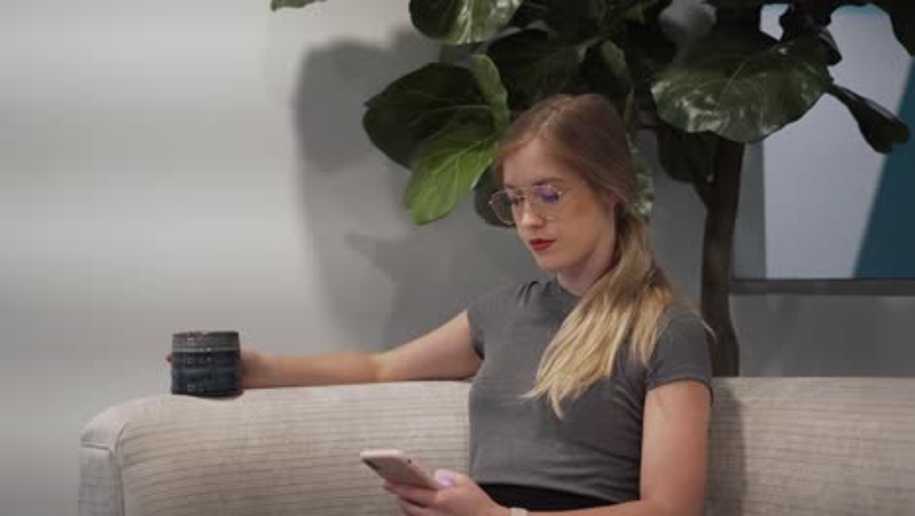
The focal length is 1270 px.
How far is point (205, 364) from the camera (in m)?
2.029
